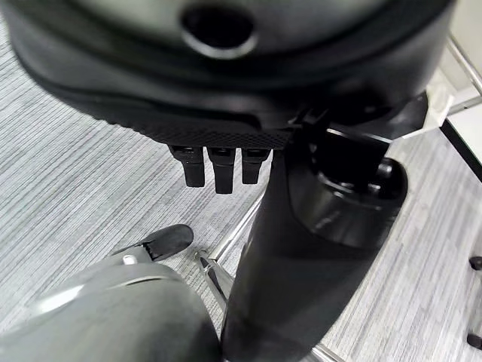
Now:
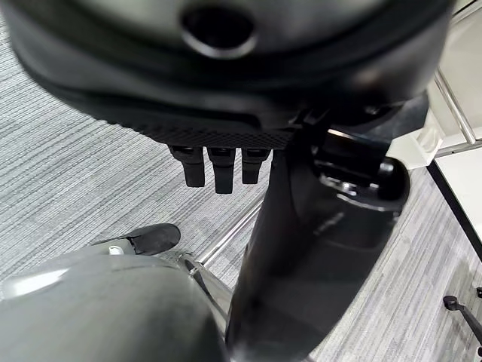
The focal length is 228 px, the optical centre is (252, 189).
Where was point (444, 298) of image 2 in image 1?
[470, 259]
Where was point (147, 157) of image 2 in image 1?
[149, 162]
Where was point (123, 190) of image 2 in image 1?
[132, 198]
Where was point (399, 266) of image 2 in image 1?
[419, 234]
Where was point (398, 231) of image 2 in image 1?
[414, 198]
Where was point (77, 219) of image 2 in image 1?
[94, 233]
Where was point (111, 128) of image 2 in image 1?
[111, 139]
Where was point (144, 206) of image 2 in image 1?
[154, 210]
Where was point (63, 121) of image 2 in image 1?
[64, 139]
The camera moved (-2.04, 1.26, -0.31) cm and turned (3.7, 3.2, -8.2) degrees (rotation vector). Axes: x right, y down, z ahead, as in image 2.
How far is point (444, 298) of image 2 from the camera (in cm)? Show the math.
Match in image 1: (470, 259)
Lens distortion: small
With the camera's turn undone = (470, 259) rotated by (-3.7, -3.2, 8.2) degrees = (439, 301)
Parallax in x = 439 - 444 = -5 px, too small to triangulate
Estimated depth: about 98.8 cm
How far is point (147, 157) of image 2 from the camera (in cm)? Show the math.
Match in image 1: (149, 162)
Lens distortion: small
With the camera's turn undone = (149, 162) rotated by (-3.7, -3.2, 8.2) degrees = (138, 161)
Parallax in x = 138 - 147 = -9 px, too small to triangulate
Estimated depth: about 58.8 cm
